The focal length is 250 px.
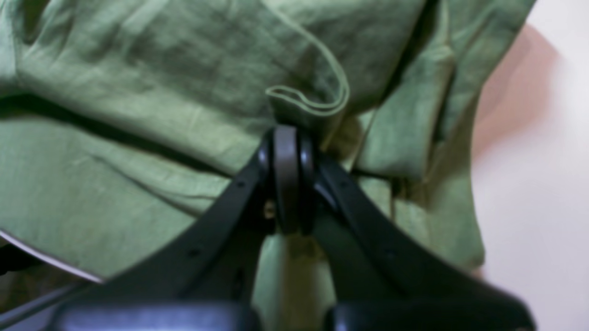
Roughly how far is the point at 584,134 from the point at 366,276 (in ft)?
0.631

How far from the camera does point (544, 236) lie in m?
0.151

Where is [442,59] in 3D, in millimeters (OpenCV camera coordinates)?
(61, -44, 104)

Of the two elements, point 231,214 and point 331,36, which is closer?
point 231,214

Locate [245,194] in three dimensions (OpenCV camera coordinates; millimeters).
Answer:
(-16, 9, 81)

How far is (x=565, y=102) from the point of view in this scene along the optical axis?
15.4 centimetres

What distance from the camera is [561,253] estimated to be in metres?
0.149

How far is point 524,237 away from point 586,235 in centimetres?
3.7

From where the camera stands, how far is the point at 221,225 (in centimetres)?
6.7

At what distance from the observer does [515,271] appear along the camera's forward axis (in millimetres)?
151

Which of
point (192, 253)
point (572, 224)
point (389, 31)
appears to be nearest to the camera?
point (192, 253)

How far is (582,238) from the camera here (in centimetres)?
14.9

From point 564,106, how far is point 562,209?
0.209 feet

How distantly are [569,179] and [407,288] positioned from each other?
0.585 ft

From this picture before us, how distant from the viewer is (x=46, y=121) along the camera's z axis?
0.148m

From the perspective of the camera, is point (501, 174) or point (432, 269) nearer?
point (432, 269)

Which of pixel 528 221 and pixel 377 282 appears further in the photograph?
pixel 528 221

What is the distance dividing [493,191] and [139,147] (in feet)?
0.702

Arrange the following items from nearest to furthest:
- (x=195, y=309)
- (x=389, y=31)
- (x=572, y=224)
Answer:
(x=195, y=309) < (x=389, y=31) < (x=572, y=224)

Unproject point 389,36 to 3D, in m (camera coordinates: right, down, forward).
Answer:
(0.039, -0.053, 0.103)

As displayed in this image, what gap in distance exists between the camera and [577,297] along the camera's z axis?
0.147 meters

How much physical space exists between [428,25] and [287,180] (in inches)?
3.49

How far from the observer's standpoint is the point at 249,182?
0.087 m
